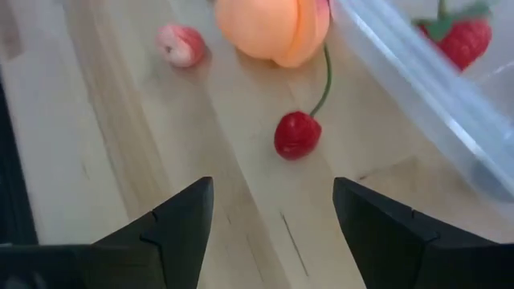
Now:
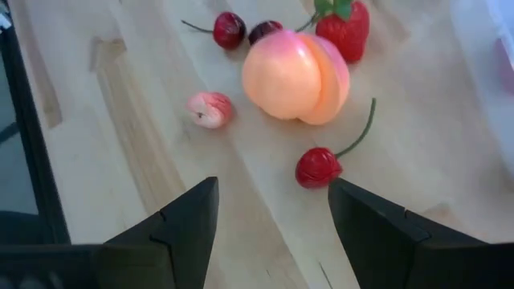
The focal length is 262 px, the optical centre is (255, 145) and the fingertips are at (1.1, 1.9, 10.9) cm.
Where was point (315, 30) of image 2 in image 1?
out of view
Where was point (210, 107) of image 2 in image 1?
[179, 40]
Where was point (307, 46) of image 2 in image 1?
out of view
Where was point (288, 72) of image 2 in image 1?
[265, 6]
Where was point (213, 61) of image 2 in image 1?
out of view
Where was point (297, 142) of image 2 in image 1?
[271, 86]
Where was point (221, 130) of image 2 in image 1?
[191, 69]
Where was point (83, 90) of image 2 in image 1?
[47, 20]
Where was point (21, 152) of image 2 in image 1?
out of view
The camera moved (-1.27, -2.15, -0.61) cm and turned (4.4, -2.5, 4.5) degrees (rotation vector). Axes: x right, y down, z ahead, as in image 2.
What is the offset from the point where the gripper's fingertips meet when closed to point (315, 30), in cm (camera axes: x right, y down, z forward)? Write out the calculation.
In image 1: out of view, so can't triangulate
Estimated depth ≈ 18.3 cm
Right of the camera = (x − centre x) × depth / focal length = (315 − 255) × 18.3 / 262 = 4.2 cm
Down from the camera = (y − centre y) × depth / focal length = (30 − 145) × 18.3 / 262 = -8.0 cm
From the fingertips = (right, down, depth) − fingertips = (4.2, -8.0, 18.3) − (1.1, 1.9, 10.9) = (3.1, -9.9, 7.4) cm
Would closing now pinch that exact spot? no
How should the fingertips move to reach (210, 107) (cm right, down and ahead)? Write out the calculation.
In image 1: (179, 40)
Lens distortion: small
With the camera's turn undone = (179, 40) rotated by (-4.4, 2.5, -4.5) degrees = (186, 69)
Shift in y = 69 − 107 = -38 px
Pixels from centre = 69 − 145 = -76 px
Depth = (focal length × move down − pixels from centre × move ahead) / shift = (262 × (-2.15) − (-76) × (-0.61)) / (-38) = (-563.3 − 46.36) / (-38) = -609.66 / (-38) = 16.0 cm
Right of the camera = (x − centre x) × depth / focal length = (210 − 255) × 16.0 / 262 = -2.7 cm
Down from the camera = (y − centre y) × depth / focal length = (107 − 145) × 16.0 / 262 = -2.3 cm
From the fingertips = (right, down, depth) − fingertips = (-2.7, -2.3, 16.0) − (1.1, 1.9, 10.9) = (-3.8, -4.2, 5.1) cm
Would closing now pinch that exact spot? no
